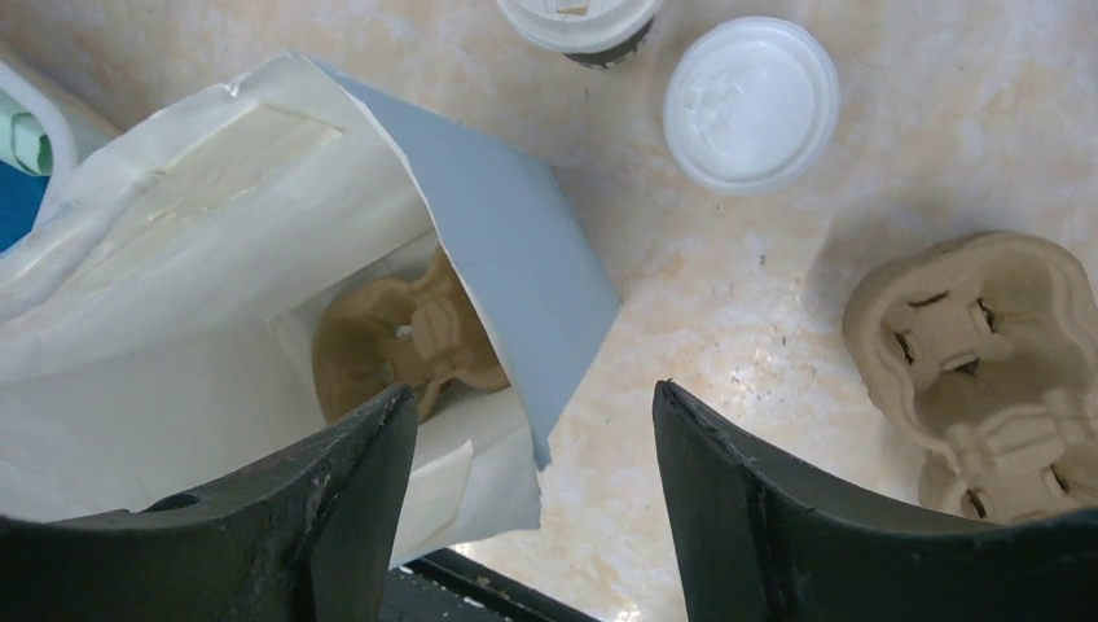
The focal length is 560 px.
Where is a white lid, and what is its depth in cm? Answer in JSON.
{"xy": [752, 91], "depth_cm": 30.8}
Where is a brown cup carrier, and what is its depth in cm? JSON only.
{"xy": [970, 323], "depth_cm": 32.0}
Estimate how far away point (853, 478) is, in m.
0.380
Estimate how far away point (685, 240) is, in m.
0.371
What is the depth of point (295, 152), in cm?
18.7
